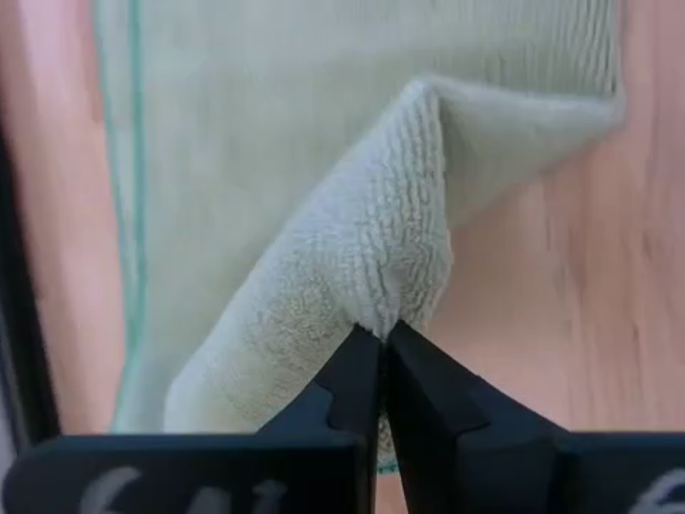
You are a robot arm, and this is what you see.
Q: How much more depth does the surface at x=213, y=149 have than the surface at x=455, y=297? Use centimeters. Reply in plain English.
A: From the viewpoint, the surface at x=213, y=149 is farther than the surface at x=455, y=297 by approximately 3.5 centimetres.
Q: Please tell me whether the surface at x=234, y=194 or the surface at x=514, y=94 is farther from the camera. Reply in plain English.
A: Comparing how far the surface at x=234, y=194 and the surface at x=514, y=94 are from the camera, the farther is the surface at x=234, y=194.
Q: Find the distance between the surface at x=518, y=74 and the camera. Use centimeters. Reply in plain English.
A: The estimated depth of the surface at x=518, y=74 from the camera is 14.4 centimetres.
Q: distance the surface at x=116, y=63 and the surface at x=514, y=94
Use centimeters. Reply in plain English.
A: The estimated distance from the surface at x=514, y=94 to the surface at x=116, y=63 is 17.8 centimetres.
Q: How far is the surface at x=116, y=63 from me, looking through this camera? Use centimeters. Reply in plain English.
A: The surface at x=116, y=63 sits 21.4 centimetres from the camera.
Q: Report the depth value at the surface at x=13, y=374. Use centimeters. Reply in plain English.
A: The camera depth at the surface at x=13, y=374 is 25.4 centimetres.
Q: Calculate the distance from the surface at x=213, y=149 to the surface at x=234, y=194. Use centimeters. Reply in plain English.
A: A straight line from the surface at x=213, y=149 to the surface at x=234, y=194 would be 2.2 centimetres long.
